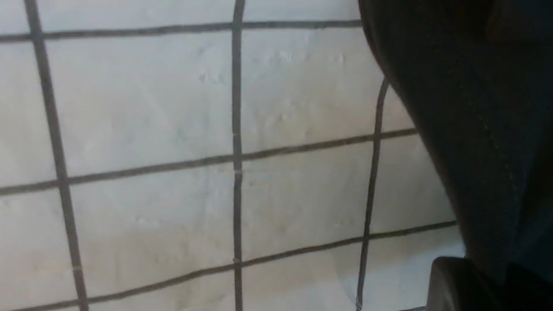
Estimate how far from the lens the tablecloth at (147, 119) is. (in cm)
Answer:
14.6 centimeters.
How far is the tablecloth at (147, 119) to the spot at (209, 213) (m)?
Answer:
0.037 meters.
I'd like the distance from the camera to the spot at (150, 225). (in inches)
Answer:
6.3 inches.
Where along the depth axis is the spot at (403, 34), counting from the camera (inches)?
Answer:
6.0 inches.
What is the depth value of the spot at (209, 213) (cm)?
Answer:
16.5 centimeters.
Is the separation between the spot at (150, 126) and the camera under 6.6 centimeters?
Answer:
No.
